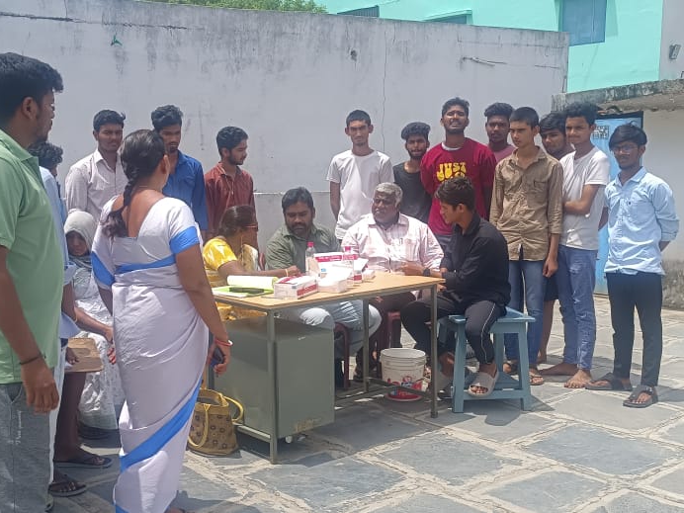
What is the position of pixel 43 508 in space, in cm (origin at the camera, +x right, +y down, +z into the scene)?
(-94, 80, 244)

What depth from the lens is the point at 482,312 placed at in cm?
497

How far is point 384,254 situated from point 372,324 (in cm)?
49

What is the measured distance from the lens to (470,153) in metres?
5.99

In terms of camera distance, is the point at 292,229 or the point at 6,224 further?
the point at 292,229

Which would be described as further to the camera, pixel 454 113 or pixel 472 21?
pixel 472 21

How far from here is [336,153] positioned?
27.9 feet

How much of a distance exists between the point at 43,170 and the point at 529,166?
12.0ft

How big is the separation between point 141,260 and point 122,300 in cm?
21

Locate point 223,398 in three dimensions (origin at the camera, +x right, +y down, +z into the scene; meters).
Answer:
(-0.65, 0.78, 4.29)

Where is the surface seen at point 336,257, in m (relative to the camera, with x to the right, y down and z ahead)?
(-0.04, 0.01, 4.95)

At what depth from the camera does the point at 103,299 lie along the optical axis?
4246 millimetres

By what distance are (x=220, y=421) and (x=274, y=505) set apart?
28.0 inches

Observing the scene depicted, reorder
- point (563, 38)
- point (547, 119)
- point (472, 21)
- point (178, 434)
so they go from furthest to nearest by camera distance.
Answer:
point (472, 21) → point (563, 38) → point (547, 119) → point (178, 434)

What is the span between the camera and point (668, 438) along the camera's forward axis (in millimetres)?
4645

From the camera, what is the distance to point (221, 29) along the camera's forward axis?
745cm

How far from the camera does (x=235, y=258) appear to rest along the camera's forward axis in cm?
479

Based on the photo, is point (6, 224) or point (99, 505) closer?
point (6, 224)

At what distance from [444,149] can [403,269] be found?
1.22m

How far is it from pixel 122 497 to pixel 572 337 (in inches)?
151

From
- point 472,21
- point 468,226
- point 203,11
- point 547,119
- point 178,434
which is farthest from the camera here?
point 472,21

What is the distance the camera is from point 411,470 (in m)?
4.08

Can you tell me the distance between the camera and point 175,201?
3084mm
